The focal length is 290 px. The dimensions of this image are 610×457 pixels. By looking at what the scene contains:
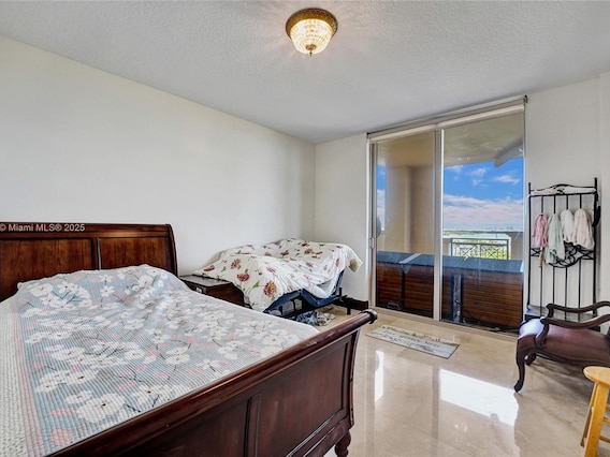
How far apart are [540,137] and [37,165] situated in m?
4.58

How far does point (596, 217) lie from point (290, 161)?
11.3 feet

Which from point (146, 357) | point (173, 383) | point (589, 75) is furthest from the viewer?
point (589, 75)

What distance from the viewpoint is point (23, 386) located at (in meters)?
0.92

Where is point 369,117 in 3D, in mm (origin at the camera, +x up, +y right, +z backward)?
(1394, 802, -3690)

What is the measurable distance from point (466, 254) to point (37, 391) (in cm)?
401

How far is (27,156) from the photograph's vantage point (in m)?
2.13

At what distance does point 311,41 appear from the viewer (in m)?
1.91

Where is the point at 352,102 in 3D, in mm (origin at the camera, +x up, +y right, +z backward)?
(1390, 516, -3233)

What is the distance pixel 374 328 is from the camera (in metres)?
3.55

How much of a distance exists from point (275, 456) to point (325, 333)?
0.50 m

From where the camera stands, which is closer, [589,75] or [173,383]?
[173,383]

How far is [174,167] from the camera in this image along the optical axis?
9.96ft

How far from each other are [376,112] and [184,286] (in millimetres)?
2877

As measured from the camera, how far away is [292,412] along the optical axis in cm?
120

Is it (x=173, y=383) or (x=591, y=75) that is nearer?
(x=173, y=383)

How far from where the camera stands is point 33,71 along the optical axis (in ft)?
7.09

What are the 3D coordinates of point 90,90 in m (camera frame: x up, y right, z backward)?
(1.20, -1.87, -2.44)

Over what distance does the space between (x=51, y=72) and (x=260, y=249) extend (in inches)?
105

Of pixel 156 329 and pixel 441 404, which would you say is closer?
pixel 156 329

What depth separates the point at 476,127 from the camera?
354 centimetres

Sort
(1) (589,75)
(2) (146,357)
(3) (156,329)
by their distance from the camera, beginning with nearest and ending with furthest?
1. (2) (146,357)
2. (3) (156,329)
3. (1) (589,75)

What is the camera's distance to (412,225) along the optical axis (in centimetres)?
401
